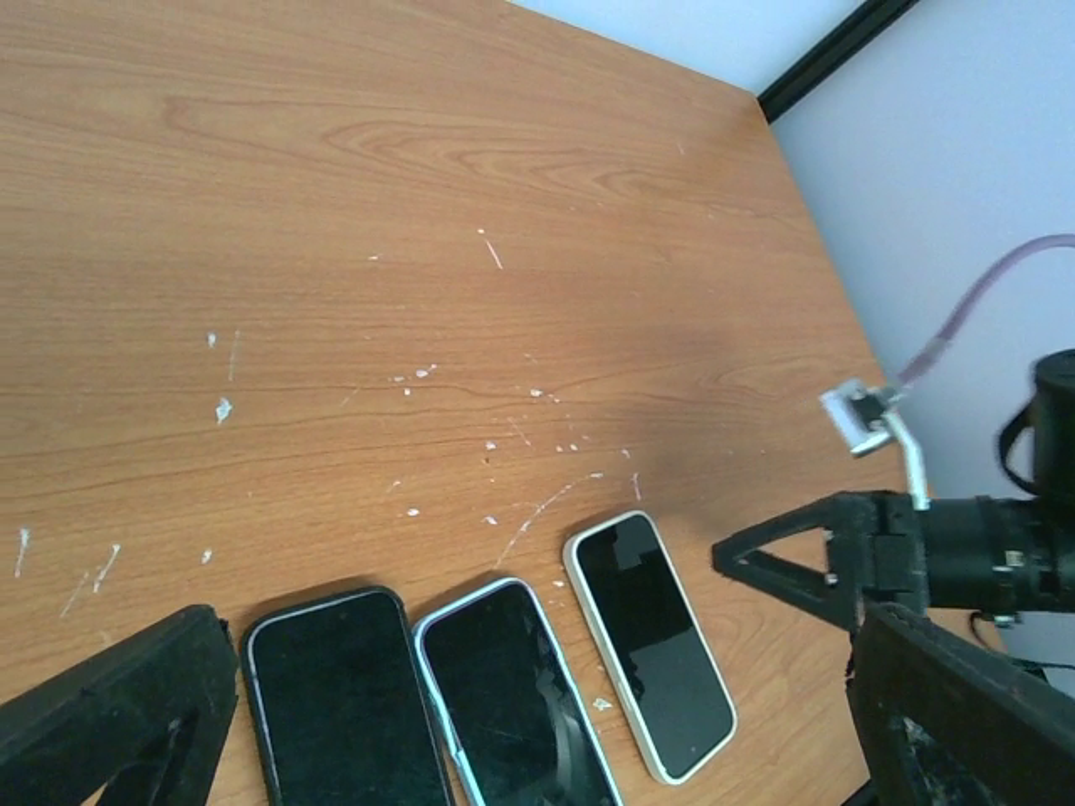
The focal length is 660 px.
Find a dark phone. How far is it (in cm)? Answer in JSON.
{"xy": [338, 701], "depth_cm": 28.9}
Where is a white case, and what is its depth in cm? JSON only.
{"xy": [576, 578], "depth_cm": 38.6}
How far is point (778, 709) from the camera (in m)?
0.449
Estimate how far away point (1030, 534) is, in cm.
31.1
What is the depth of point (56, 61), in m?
0.340
